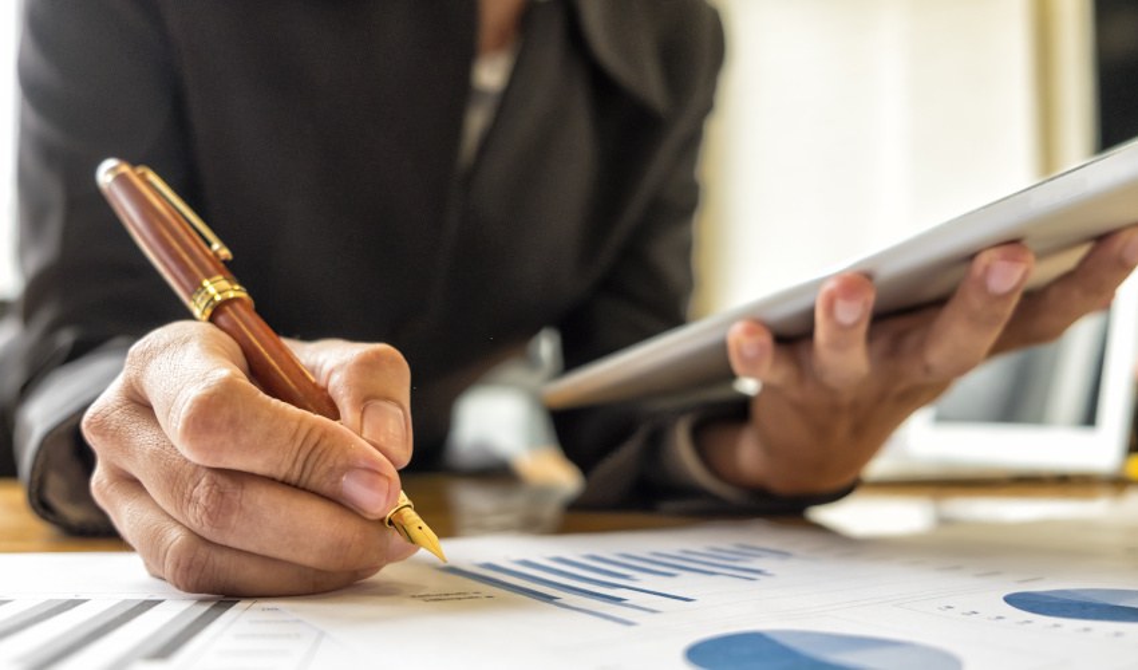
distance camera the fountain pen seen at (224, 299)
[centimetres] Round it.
Maybe 36 centimetres.
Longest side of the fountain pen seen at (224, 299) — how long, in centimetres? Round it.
That's around 14 centimetres.
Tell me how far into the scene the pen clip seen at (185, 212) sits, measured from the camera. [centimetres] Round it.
I'd say 39 centimetres.
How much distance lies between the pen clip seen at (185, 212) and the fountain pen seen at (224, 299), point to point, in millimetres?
Roughly 44 millimetres in a straight line.
